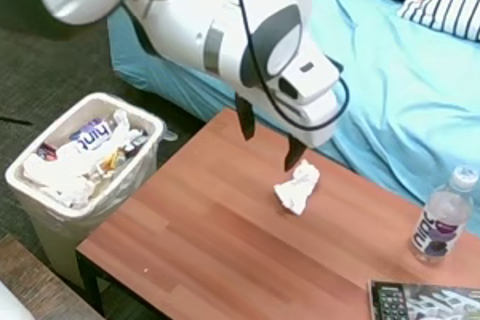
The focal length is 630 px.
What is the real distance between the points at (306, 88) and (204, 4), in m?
0.169
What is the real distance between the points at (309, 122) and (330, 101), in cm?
3.7
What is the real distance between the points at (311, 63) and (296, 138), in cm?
11.9
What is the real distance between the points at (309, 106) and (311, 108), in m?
0.003
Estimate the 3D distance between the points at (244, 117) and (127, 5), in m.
0.341
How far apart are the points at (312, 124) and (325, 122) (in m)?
0.021
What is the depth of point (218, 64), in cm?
68.1
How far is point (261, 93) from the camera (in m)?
0.854
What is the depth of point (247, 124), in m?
0.945
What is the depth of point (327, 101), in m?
0.782
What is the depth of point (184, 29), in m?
0.689
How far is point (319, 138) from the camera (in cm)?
80.3
